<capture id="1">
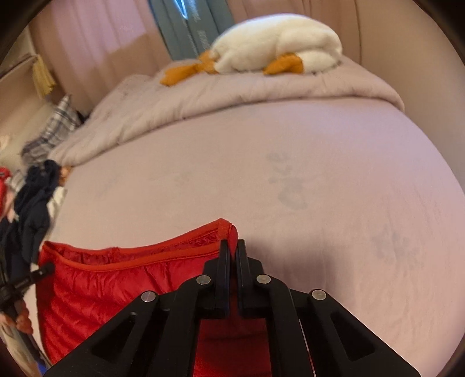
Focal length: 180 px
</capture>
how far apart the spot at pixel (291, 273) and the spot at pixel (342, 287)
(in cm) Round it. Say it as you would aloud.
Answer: seven centimetres
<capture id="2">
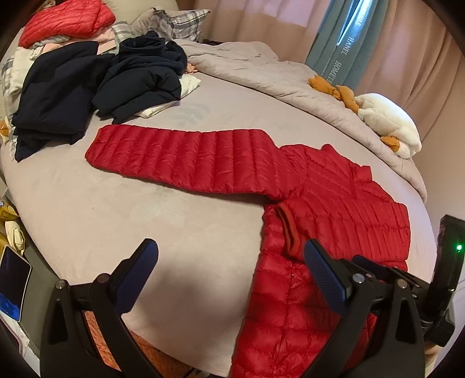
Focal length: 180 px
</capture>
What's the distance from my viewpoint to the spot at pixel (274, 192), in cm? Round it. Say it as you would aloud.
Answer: twenty-eight centimetres
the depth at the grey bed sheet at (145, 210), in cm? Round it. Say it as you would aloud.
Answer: twenty-five centimetres
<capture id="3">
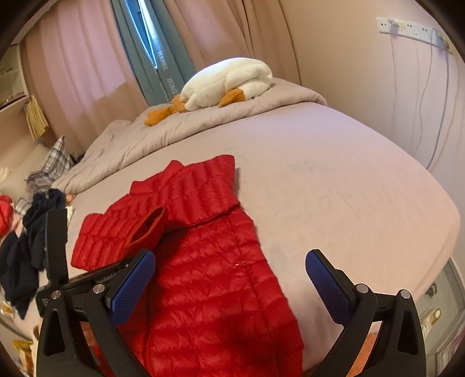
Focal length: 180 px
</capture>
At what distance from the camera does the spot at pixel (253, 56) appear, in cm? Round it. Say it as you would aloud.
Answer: one hundred sixteen centimetres
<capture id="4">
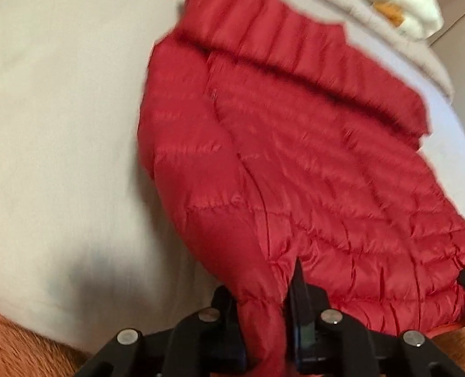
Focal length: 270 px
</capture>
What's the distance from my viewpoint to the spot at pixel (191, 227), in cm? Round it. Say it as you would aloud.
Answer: twelve centimetres
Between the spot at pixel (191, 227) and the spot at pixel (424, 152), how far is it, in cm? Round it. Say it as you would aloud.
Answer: fifty-one centimetres
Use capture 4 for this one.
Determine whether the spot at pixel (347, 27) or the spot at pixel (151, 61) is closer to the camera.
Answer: the spot at pixel (151, 61)
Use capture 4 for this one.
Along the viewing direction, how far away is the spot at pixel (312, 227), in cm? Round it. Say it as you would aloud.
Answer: eighteen centimetres
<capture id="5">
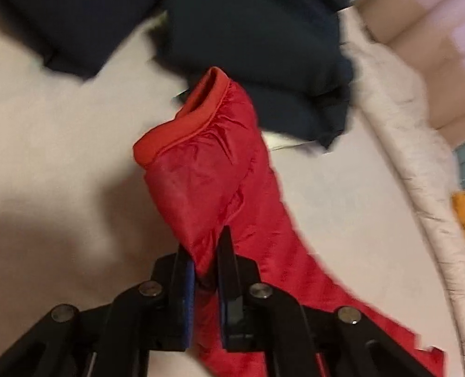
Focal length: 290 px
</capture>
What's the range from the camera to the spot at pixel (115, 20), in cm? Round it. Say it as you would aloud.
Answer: eighteen centimetres
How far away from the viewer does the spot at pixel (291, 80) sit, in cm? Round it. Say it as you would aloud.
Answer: twenty-six centimetres
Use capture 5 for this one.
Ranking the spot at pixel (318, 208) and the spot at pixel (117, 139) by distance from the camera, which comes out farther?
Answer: the spot at pixel (318, 208)
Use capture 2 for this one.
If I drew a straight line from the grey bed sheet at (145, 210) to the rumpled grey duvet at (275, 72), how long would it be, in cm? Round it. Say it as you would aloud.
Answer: eighty-nine centimetres
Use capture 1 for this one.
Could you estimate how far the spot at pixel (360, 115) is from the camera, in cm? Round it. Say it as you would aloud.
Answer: thirty-five centimetres
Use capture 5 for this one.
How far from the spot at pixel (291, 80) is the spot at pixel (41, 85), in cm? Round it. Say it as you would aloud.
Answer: twenty-three centimetres
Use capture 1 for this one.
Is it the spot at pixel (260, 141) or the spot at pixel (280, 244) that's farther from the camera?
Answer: the spot at pixel (260, 141)
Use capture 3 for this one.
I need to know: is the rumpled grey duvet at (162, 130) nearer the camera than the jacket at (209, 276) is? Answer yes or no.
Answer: no
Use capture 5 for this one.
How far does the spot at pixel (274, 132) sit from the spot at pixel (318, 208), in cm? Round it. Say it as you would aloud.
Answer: eleven centimetres
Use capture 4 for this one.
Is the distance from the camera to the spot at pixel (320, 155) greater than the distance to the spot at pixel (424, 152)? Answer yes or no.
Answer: no
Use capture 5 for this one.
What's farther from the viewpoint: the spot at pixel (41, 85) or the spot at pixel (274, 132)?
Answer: the spot at pixel (274, 132)
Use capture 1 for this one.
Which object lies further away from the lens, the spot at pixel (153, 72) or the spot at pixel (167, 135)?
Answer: the spot at pixel (153, 72)
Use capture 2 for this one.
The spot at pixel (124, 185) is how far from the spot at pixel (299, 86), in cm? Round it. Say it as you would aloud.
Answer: eighty centimetres
